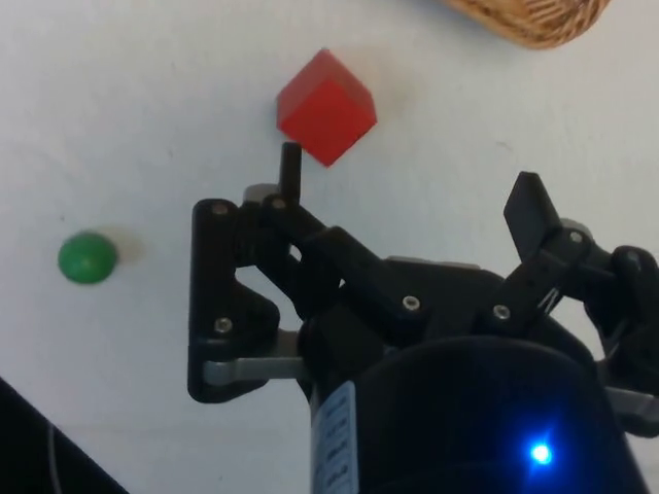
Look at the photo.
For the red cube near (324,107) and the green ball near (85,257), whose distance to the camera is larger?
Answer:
green ball
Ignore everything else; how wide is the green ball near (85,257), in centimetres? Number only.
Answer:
4.4
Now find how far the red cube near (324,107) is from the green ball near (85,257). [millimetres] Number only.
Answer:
233
